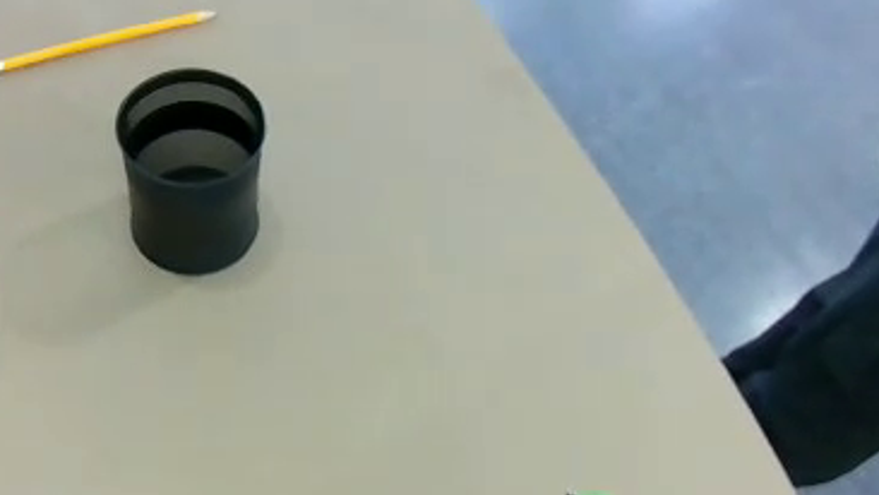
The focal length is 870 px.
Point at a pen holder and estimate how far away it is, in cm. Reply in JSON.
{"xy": [193, 123], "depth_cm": 52.3}
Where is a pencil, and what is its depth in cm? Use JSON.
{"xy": [198, 15], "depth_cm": 63.9}
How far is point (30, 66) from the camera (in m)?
0.607
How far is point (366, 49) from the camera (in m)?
0.643
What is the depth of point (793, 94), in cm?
203.4
